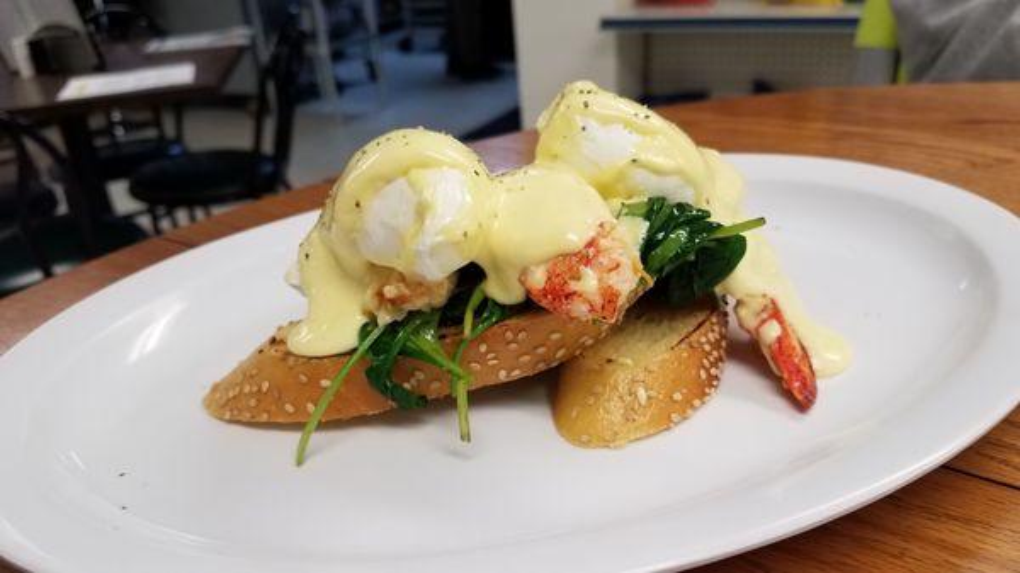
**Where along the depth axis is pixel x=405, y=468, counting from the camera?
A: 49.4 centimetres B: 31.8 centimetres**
B

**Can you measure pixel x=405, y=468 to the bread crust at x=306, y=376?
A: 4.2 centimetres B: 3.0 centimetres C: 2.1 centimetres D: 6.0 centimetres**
A

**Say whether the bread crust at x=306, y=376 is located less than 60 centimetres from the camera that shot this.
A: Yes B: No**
A

